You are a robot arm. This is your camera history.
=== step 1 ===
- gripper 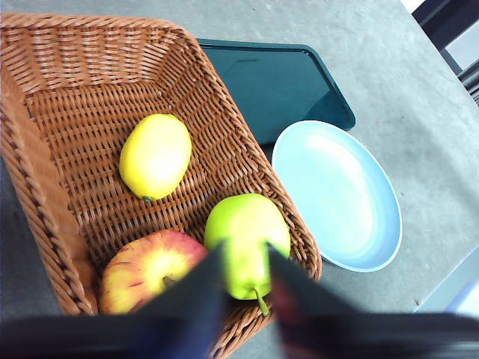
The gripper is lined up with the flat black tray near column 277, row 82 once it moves 46 mm to the right and 32 mm up.
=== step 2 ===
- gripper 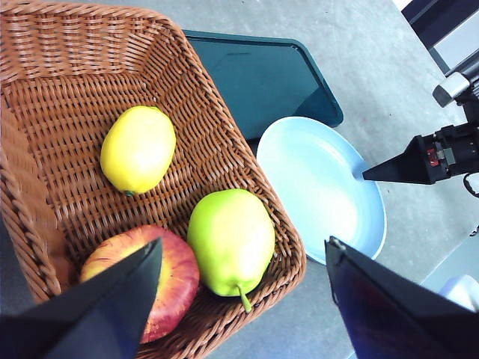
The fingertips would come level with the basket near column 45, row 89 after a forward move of 205 mm.
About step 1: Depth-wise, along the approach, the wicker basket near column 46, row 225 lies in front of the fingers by 79 mm.
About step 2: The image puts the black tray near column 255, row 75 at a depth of 469 mm.
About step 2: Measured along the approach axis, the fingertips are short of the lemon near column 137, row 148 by 147 mm.
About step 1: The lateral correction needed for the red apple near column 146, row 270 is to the left.
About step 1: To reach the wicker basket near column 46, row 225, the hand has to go left.
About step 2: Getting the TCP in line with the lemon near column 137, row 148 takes 83 mm to the left and 2 mm up.
